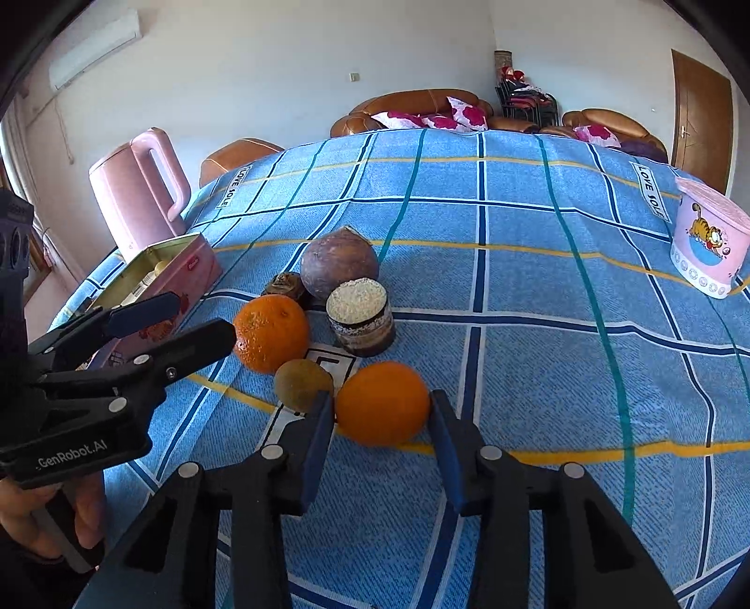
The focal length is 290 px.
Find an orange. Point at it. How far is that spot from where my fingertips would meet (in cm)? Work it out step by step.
Where the fingertips would meet: pixel (380, 401), depth: about 12.9 cm
Orange: pixel (384, 402), depth: about 10.6 cm
Ahead = object depth - fingertip depth = 10.6 - 12.9 = -2.3 cm
Right of the fingertips: about 0.1 cm
Down from the fingertips: about -0.6 cm
Total distance = sqrt(ahead^2 + right^2 + down^2) = sqrt((-2.3)^2 + 0.1^2 + (-0.6)^2) = 2.4 cm
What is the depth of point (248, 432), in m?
0.133
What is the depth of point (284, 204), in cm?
33.5
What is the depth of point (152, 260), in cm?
29.2
